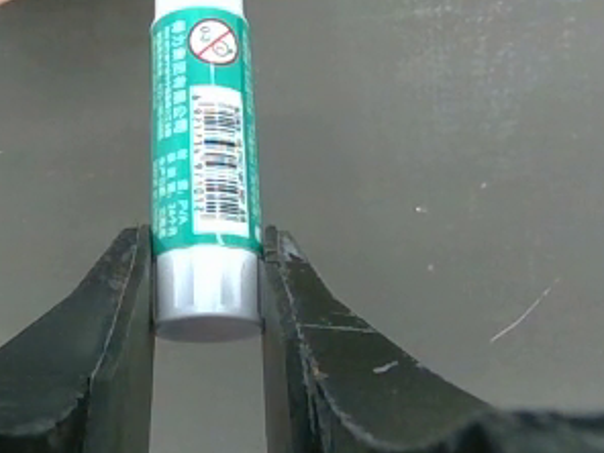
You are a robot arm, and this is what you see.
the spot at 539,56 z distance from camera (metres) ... 0.298
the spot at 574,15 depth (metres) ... 0.297
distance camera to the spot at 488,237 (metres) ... 0.296
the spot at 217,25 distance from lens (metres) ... 0.146
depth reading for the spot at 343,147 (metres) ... 0.308
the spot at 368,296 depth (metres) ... 0.302
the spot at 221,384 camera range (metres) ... 0.308
